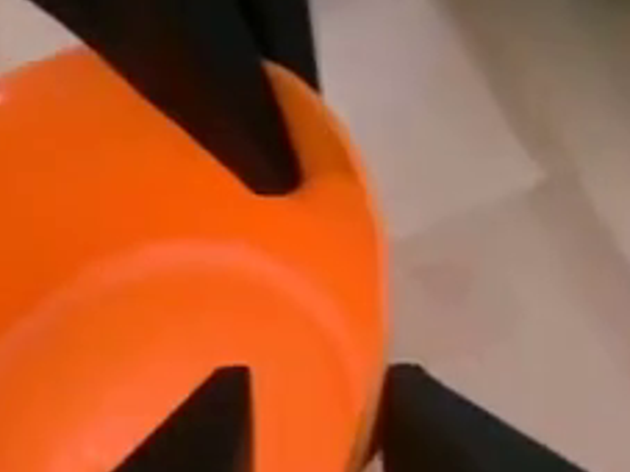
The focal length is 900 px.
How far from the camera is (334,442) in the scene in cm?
13.9

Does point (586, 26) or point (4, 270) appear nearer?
point (4, 270)

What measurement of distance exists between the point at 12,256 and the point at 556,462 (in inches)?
4.79

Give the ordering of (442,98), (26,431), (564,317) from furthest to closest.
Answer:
(442,98)
(564,317)
(26,431)

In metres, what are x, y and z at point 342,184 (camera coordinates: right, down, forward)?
(0.004, -0.008, 0.135)

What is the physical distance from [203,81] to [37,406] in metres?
0.072

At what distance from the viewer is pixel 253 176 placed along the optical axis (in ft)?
0.475

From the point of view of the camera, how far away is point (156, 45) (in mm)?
131

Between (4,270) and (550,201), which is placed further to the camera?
(550,201)

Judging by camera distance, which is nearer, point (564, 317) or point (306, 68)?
point (306, 68)

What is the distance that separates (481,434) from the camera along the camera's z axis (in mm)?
85

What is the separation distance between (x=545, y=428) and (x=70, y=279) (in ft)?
0.351

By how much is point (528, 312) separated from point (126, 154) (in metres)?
0.103

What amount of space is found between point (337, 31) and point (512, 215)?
7.5 centimetres

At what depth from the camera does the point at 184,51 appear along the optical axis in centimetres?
13.1

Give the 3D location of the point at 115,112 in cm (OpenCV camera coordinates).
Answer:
(-3.6, -2.2, 16.0)

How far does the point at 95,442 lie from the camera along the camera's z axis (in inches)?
6.22

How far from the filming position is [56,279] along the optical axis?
172mm

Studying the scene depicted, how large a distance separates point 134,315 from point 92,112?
0.038 meters

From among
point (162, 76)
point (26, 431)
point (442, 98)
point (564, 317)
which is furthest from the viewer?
point (442, 98)

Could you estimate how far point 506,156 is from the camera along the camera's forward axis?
233mm

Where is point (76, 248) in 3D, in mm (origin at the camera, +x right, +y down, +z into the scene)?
(-46, 2, 171)

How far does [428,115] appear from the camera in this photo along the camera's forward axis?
241 mm
